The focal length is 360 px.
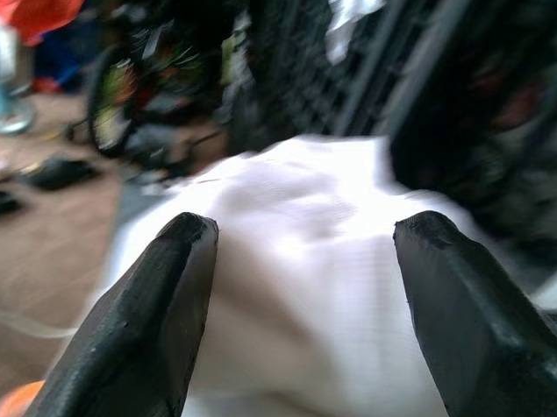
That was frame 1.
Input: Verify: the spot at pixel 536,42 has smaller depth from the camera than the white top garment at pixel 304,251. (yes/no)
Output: No.
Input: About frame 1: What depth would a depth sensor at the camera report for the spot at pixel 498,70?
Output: Around 0.909 metres.
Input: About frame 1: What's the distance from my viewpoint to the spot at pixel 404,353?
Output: Around 0.086 metres.
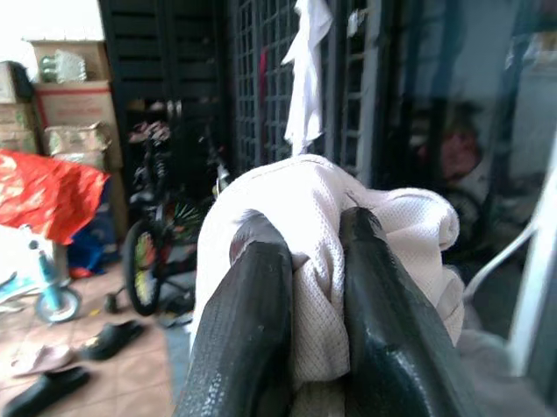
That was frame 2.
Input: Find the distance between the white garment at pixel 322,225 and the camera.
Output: Around 0.074 metres.
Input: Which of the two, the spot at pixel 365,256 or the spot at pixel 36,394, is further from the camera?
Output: The spot at pixel 36,394.
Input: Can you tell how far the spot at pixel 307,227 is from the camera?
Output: Around 0.075 metres.
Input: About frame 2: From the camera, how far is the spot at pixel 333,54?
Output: Around 1.165 metres.
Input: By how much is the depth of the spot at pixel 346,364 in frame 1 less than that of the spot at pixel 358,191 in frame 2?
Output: 0.024 metres.
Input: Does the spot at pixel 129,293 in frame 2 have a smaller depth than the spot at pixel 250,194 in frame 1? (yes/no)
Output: No.
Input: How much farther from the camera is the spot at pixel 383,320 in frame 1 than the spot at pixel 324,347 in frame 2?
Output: 0.027 metres.
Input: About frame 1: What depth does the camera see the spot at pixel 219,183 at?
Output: Around 0.129 metres.
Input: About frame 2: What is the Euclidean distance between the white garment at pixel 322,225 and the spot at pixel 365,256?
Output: Around 0.011 metres.
